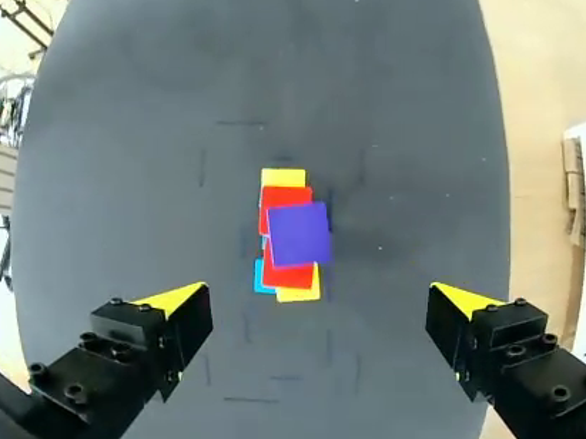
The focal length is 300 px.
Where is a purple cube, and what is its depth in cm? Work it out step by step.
Pixel: (300, 234)
Opposite edges: (269, 238), (329, 231)
Apparent span = sqrt((329 - 269)**2 + (238 - 231)**2) = 60 px
True span ~ 3.8 cm
Depth = focal length * true span / apparent span = 300 * 3.8 / 60 = 19.0 cm
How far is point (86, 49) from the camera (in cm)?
29.6
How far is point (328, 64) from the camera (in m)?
0.32
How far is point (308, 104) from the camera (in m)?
0.31
